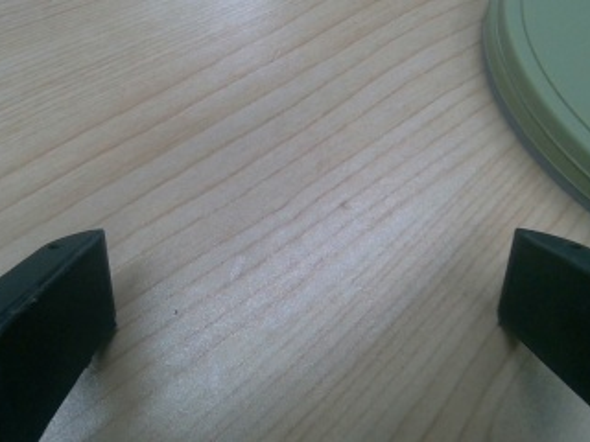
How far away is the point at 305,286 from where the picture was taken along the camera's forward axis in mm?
100

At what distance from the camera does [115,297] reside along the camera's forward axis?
95 millimetres

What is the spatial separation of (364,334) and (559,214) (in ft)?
0.21

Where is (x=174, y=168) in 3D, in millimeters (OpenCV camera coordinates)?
(-35, -15, 112)

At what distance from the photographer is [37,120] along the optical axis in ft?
0.38

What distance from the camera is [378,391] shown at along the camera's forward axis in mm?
91

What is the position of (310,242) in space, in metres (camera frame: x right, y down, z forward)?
(0.004, 0.006, 0.105)

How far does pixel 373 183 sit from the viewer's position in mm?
115

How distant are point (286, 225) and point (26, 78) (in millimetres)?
99

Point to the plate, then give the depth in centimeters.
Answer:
(583,102), 11.8 centimeters

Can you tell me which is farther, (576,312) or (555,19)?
(555,19)

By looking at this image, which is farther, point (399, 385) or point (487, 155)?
point (487, 155)

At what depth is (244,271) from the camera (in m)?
0.10

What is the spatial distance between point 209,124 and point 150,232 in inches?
1.52

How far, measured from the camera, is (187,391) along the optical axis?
0.09 metres

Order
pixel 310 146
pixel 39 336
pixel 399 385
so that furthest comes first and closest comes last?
1. pixel 310 146
2. pixel 399 385
3. pixel 39 336

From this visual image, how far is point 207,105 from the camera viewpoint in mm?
123
